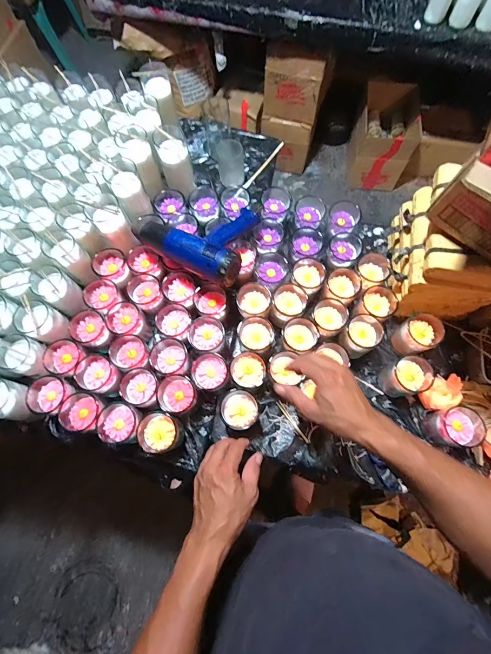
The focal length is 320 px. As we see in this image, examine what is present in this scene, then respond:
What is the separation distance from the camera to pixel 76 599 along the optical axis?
1.125m

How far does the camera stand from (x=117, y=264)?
2.294 feet

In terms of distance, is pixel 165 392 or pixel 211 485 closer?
pixel 211 485

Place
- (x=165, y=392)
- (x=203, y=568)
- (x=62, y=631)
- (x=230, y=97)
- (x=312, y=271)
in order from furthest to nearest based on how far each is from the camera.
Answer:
(x=230, y=97) → (x=62, y=631) → (x=312, y=271) → (x=165, y=392) → (x=203, y=568)

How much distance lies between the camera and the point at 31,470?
4.017ft

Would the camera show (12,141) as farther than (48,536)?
No

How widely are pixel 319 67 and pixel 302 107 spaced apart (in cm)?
17.0

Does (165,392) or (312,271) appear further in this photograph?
(312,271)

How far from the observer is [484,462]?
0.617 m

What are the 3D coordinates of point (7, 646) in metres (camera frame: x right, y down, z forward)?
(-0.797, 1.073, 1.062)

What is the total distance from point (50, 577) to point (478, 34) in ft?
7.776

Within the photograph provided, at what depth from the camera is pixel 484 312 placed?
64.3cm

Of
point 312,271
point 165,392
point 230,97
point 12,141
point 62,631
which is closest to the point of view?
point 165,392

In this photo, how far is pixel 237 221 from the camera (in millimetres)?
642

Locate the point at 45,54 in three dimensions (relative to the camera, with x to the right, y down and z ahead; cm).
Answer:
(-108.5, -147.4, 171.4)

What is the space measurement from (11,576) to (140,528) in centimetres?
47.0

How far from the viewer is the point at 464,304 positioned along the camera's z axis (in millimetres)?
622

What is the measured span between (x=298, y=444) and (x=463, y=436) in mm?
291

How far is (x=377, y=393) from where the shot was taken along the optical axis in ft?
2.190

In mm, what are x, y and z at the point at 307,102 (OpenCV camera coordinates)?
(265, -961, 1357)

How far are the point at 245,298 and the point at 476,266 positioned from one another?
1.346 feet

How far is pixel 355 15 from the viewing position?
108.1 centimetres

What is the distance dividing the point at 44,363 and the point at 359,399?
57.7 centimetres
